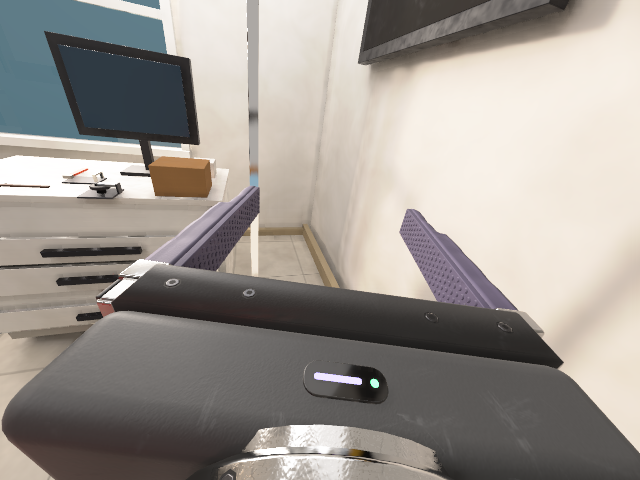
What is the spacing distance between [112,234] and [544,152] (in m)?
1.63

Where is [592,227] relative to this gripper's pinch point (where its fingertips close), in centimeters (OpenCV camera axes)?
(59.1, -0.1, 30.2)

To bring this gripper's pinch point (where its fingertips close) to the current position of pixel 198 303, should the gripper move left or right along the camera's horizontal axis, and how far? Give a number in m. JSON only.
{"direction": "left", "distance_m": 0.045}

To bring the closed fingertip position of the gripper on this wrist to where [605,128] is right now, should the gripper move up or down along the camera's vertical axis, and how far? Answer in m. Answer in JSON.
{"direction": "up", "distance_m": 0.209}

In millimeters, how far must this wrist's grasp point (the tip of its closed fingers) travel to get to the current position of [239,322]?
154

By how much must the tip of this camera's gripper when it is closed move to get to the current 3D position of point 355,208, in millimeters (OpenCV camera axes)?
(239, -195, 1412)

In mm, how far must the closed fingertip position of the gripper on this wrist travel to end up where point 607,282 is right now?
673

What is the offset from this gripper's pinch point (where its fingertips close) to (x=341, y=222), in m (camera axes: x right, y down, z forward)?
(0.163, -0.115, 1.659)

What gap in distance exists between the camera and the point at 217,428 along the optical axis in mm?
42

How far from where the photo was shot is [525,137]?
62.6cm

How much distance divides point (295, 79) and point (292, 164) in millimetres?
722

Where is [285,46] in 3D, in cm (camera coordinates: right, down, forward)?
(-28.1, -157.6, 187.8)

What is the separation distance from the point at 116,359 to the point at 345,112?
1974 millimetres

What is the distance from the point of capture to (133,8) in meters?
1.52

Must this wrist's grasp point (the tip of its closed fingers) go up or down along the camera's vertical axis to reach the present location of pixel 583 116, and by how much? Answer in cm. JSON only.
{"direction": "up", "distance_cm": 25.1}

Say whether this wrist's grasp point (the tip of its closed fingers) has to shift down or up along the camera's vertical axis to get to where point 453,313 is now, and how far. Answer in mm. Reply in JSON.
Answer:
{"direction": "down", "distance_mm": 51}

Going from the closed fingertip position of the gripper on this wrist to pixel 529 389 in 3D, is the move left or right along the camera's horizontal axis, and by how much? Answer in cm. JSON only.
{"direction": "right", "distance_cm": 4.0}

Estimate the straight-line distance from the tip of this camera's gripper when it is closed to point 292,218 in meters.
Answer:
2.50

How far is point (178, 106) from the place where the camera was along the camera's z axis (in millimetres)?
1193

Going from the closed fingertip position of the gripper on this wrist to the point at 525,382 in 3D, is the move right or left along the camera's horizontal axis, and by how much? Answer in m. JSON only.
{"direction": "right", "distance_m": 0.041}
